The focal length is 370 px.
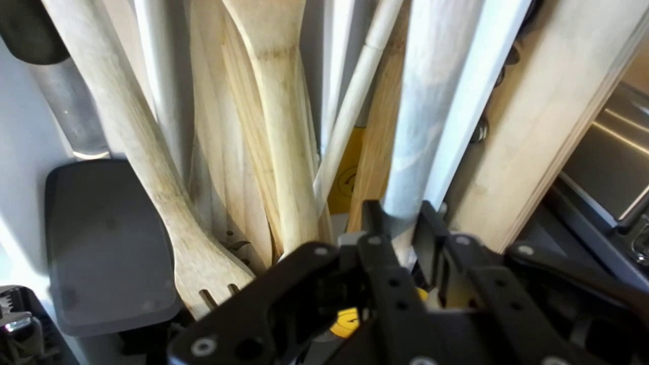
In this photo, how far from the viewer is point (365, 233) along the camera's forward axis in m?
0.134

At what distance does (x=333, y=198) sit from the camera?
0.995 feet

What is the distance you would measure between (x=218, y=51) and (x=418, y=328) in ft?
0.565

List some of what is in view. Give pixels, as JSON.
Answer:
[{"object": "spatula", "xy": [436, 56]}]

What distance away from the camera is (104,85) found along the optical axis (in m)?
0.175

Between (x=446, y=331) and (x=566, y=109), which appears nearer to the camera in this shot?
(x=446, y=331)

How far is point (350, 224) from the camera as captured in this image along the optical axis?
27.9cm

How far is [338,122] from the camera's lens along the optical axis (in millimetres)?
216

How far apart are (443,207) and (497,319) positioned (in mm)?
237

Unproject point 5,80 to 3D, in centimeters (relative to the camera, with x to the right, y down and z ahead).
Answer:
(-17.0, -5.5, 19.7)

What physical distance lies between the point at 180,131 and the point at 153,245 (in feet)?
0.314

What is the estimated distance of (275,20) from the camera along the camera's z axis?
174 mm

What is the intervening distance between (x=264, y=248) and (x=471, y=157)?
16.8cm

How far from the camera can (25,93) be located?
0.207m

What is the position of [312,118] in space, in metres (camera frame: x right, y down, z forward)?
(-0.009, -0.040, 0.226)

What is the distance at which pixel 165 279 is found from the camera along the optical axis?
26.2 cm

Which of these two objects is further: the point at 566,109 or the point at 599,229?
the point at 599,229
